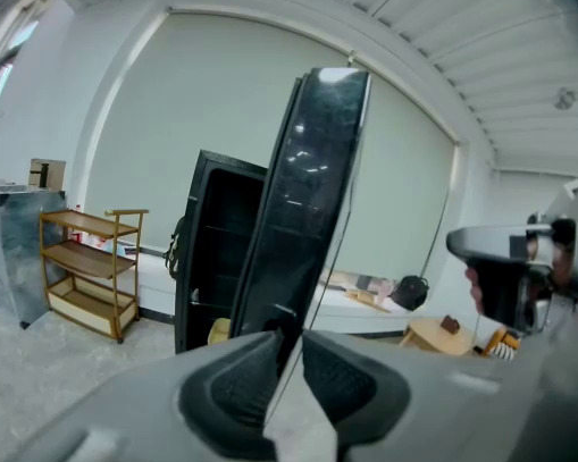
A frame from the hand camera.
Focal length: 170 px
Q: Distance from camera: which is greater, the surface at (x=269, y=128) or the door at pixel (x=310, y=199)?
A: the surface at (x=269, y=128)
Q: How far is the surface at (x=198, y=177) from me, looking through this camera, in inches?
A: 12.8 in
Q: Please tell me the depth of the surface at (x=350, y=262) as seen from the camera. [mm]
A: 1494 mm
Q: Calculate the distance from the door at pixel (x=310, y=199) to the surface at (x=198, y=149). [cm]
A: 125.9 cm
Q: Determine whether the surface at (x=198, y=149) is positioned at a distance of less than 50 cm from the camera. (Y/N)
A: N
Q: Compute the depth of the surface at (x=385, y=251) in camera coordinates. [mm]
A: 1586 mm
